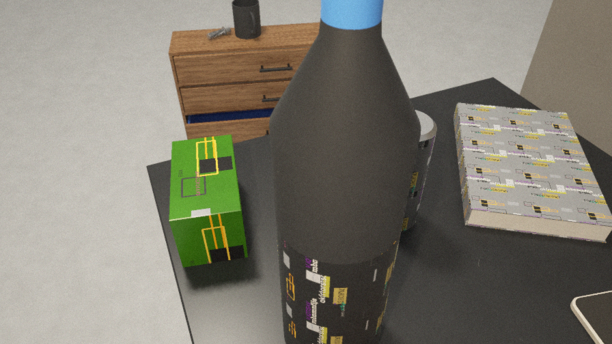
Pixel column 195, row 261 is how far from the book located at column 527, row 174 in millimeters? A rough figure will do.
396
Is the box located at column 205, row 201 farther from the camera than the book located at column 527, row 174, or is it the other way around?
book
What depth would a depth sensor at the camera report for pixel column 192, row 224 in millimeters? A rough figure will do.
431
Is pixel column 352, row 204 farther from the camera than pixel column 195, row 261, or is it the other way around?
pixel column 195, row 261
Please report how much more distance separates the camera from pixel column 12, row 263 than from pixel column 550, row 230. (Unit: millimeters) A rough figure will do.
1066
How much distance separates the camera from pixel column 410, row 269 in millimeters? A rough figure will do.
467
